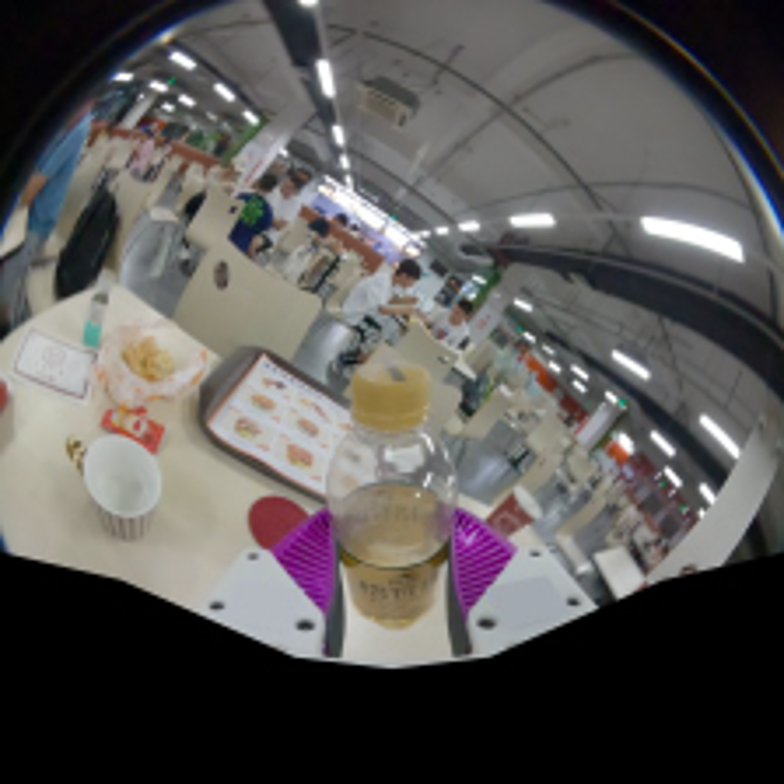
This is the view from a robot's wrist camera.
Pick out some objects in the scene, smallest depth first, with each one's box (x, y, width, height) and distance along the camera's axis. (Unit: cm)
- red round coaster: [248, 497, 60, 53]; 31.3 cm
- beige chair: [175, 242, 147, 118]; 68.4 cm
- beige chair: [368, 343, 94, 91]; 91.7 cm
- beige chair: [186, 182, 56, 66]; 150.1 cm
- beige chair: [396, 322, 62, 60]; 180.7 cm
- beige chair: [175, 172, 31, 42]; 194.6 cm
- beige chair: [444, 388, 67, 78]; 207.9 cm

